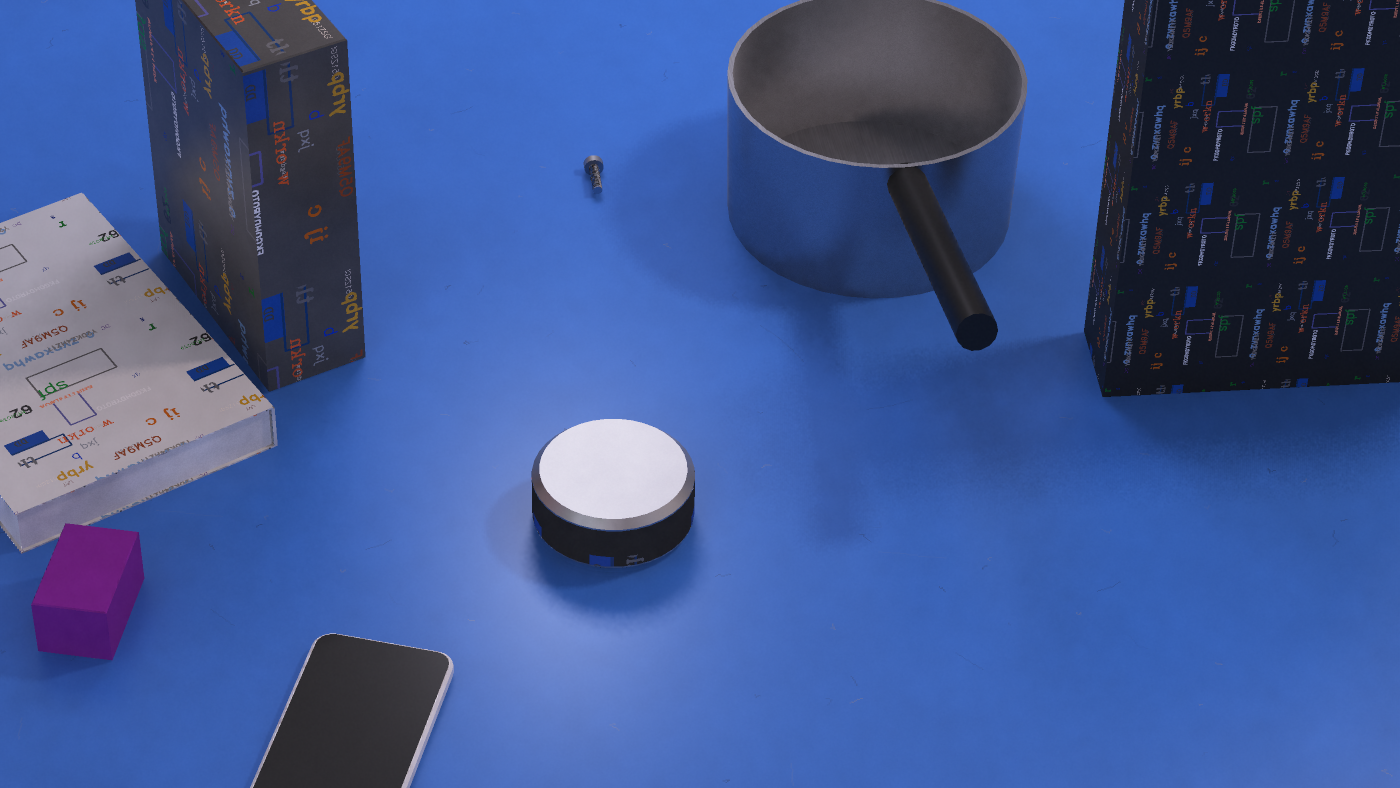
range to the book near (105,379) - 1.84 m
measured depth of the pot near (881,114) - 2.06 m
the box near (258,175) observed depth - 1.78 m
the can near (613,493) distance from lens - 1.77 m
